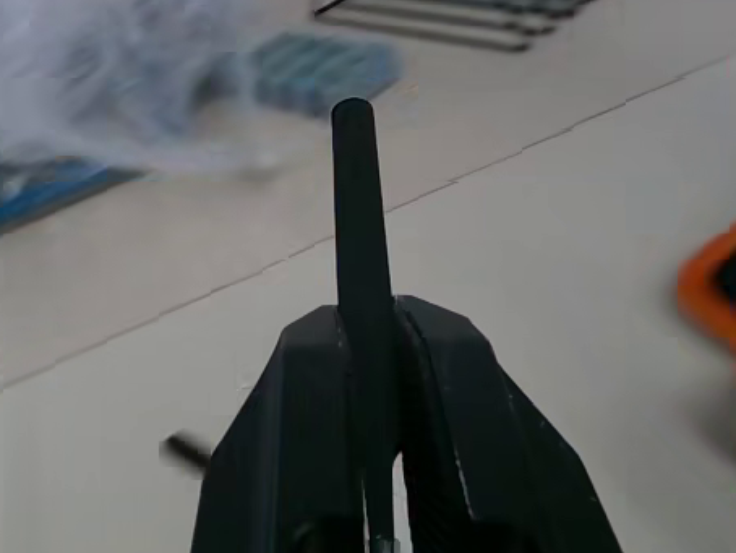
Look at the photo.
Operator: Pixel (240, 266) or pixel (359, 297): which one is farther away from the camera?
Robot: Pixel (240, 266)
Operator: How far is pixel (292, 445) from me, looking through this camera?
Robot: Roughly 6.3 cm
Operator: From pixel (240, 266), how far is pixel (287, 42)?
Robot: Roughly 22.8 cm
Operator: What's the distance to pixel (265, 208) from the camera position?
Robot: Roughly 29.9 cm
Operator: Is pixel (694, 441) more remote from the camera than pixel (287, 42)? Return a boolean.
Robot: False
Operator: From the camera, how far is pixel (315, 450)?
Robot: Roughly 6.3 cm
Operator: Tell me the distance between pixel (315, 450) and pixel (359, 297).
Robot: Roughly 3.4 cm
